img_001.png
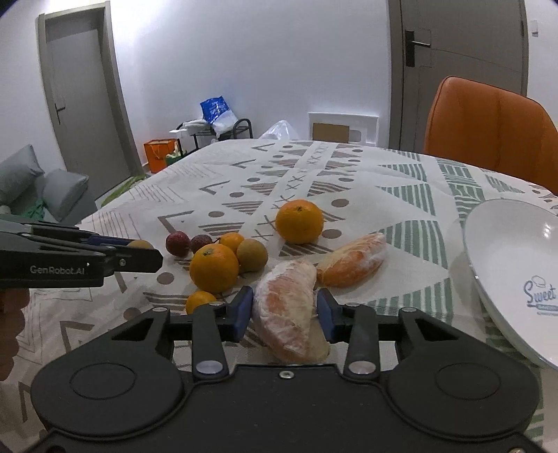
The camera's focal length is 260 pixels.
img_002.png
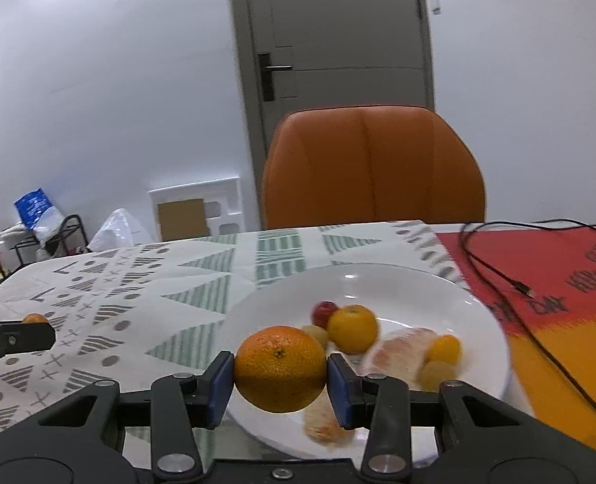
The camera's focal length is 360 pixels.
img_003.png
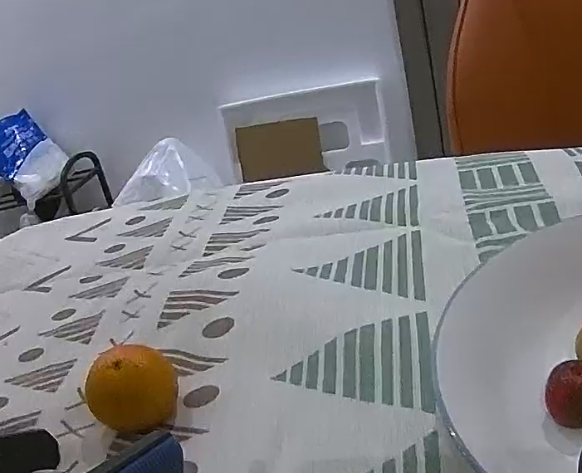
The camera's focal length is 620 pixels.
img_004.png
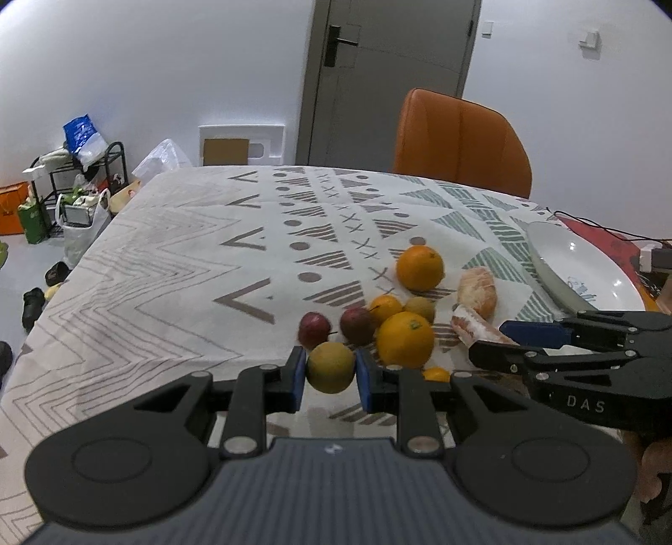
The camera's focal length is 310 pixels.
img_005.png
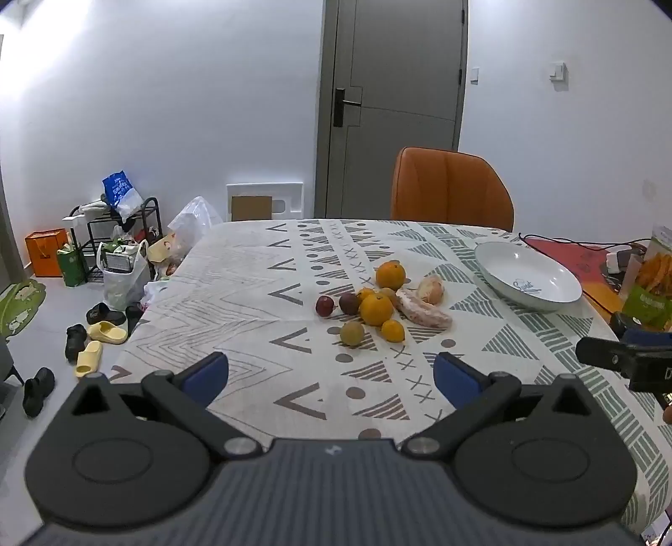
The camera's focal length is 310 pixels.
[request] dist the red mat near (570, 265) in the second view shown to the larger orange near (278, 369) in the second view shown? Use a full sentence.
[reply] As the crow flies, the red mat near (570, 265) in the second view shown to the larger orange near (278, 369) in the second view shown is 0.432 m.
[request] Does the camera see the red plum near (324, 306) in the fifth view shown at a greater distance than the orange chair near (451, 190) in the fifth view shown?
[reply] No
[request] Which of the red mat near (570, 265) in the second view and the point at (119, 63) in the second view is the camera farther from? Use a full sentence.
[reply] When the red mat near (570, 265) in the second view and the point at (119, 63) in the second view are compared by camera distance, the farther is the point at (119, 63) in the second view.
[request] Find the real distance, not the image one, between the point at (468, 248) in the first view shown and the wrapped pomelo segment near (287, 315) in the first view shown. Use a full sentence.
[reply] The straight-line distance between the point at (468, 248) in the first view shown and the wrapped pomelo segment near (287, 315) in the first view shown is 0.139 m.
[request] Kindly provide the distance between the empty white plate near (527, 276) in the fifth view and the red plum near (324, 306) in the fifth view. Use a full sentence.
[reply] The straight-line distance between the empty white plate near (527, 276) in the fifth view and the red plum near (324, 306) in the fifth view is 0.378 m.
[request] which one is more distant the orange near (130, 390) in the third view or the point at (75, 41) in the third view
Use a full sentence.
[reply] For the orange near (130, 390) in the third view versus the point at (75, 41) in the third view, the deeper object is the point at (75, 41) in the third view.
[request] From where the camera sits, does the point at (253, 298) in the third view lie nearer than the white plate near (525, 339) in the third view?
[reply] No
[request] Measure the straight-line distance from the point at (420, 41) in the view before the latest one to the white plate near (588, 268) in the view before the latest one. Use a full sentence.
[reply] The real-world distance between the point at (420, 41) in the view before the latest one and the white plate near (588, 268) in the view before the latest one is approximately 1.526 m.
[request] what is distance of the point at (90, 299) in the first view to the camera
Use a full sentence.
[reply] The camera is separated from the point at (90, 299) in the first view by 0.186 m.
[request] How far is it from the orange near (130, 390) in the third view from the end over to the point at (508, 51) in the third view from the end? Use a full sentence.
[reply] The distance of the orange near (130, 390) in the third view from the end from the point at (508, 51) in the third view from the end is about 0.531 m.
